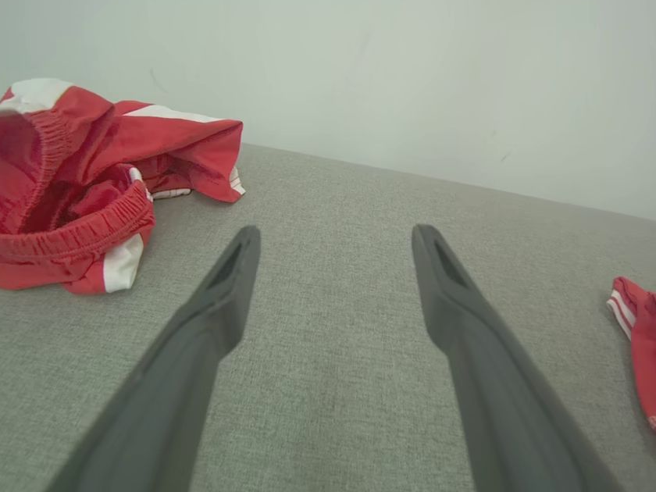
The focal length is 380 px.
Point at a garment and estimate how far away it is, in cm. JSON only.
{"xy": [51, 166], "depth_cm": 20.6}
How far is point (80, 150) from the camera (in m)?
0.235
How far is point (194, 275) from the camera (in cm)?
24.7
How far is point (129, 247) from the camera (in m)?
0.231
